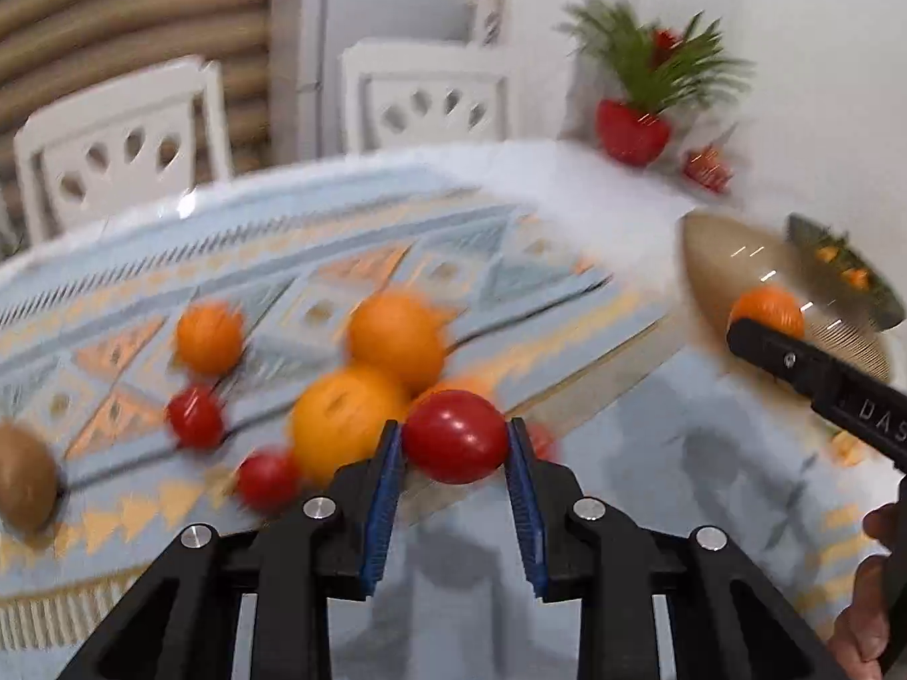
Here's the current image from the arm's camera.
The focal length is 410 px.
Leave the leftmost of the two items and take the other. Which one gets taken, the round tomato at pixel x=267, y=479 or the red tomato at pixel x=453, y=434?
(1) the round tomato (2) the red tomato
2
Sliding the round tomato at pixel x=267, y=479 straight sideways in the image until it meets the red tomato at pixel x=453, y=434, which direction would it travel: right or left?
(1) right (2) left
1
